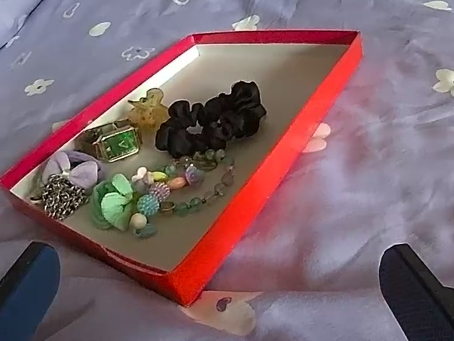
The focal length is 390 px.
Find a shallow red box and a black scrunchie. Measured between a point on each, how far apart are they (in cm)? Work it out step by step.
Shallow red box: at (300, 69), depth ≈ 35.3 cm
Black scrunchie: at (234, 115), depth ≈ 27.7 cm
Difference in the image plane ≈ 8.1 cm
Depth difference = 35.3 - 27.7 = 7.6 cm
Distance = √(difference in the image plane² + depth difference²) = √(8.1² + 7.6²) = 11.1 cm
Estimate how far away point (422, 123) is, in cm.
25.1
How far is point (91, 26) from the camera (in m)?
0.597
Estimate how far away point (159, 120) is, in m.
0.332
